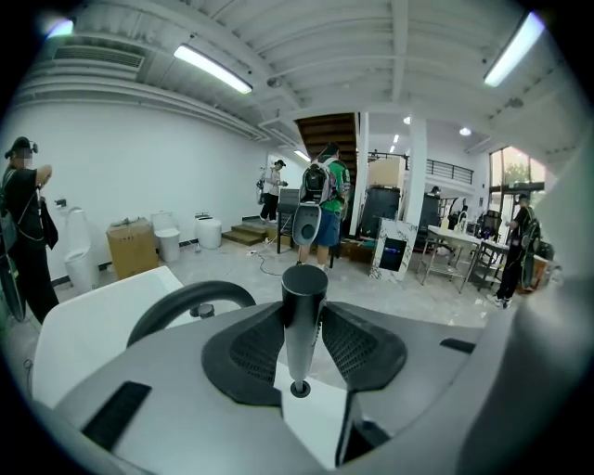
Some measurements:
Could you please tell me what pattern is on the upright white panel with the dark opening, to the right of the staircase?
It has a marble-like pattern, with dark veins on a white background.
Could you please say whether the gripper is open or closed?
The gripper is partly open, with its two dark fingers on either side of a dark-topped cylindrical object.
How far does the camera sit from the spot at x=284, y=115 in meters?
2.27 m
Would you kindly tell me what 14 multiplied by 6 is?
14 multiplied by 6 is 84.
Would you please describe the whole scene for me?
This is a wide fisheye view of a bright indoor space with white walls, a white ceiling and long ceiling lights. Several people stand around the room, some wearing backpacks, with toilets and a cardboard box on the left and tables on the right. The dark and grey parts of a gripper fill the foreground.
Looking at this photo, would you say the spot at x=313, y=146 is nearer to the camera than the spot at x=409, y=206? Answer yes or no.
No
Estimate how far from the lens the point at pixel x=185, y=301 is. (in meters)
0.11 m
